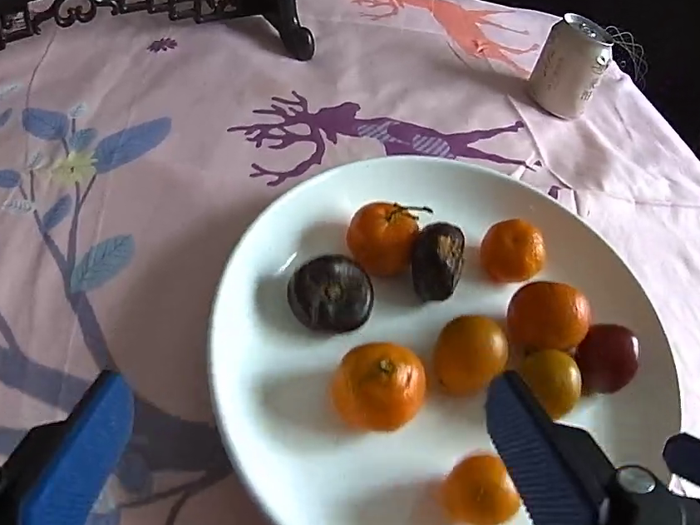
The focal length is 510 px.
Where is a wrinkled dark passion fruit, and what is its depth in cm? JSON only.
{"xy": [332, 295], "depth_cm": 24.1}
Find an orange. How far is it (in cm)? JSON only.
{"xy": [378, 389], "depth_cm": 20.0}
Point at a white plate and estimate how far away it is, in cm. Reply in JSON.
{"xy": [355, 498], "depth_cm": 19.7}
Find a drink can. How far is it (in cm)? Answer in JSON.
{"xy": [572, 62], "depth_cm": 39.5}
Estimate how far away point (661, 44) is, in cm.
105.7
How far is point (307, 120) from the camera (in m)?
0.37
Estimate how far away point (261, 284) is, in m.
0.24
